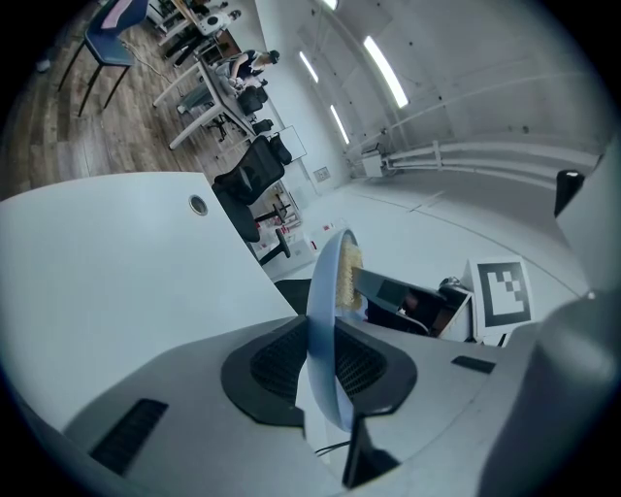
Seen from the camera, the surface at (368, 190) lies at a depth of 3.17 metres.
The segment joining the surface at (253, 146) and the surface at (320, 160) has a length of 4.58 metres.
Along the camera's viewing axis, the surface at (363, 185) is 3.89 metres out.
